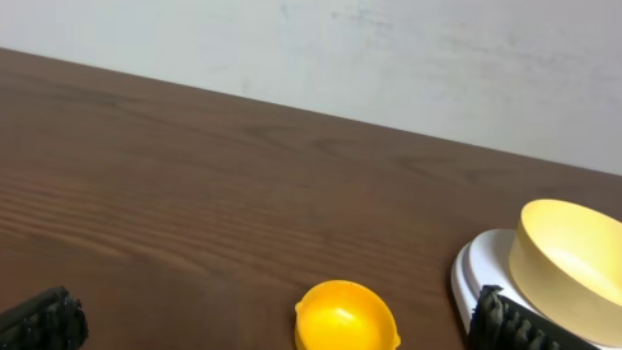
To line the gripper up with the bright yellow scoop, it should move 46 mm to the right and 157 mm down.
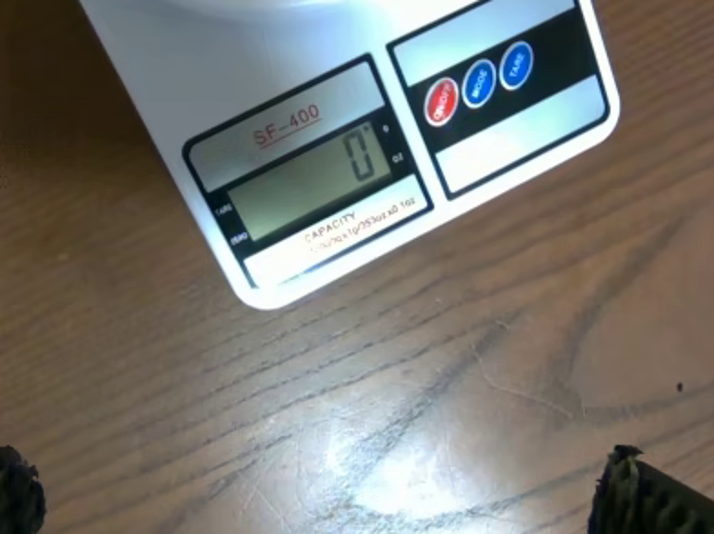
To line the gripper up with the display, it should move 6 mm to the right and 22 mm up.
